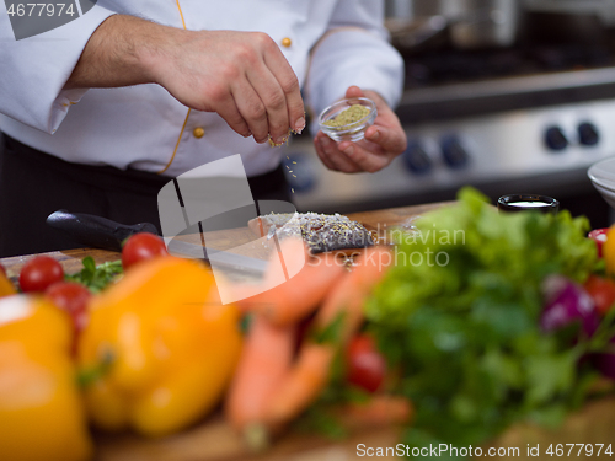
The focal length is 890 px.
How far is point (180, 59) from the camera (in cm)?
90.1
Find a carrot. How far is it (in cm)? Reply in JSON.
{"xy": [325, 353], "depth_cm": 59.1}
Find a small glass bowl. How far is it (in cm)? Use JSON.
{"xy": [528, 203], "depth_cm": 92.4}
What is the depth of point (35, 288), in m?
0.765
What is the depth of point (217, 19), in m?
1.096
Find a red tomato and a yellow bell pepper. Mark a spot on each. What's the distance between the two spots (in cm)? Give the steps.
Red tomato: at (365, 364), depth ≈ 60.2 cm
Yellow bell pepper: at (159, 348), depth ≈ 57.8 cm
Gap in the image plane ≈ 13.6 cm
Depth gap = 60.2 - 57.8 = 2.4 cm
Total distance = √(gap in the image plane² + depth gap²) = √(13.6² + 2.4²) = 13.8 cm
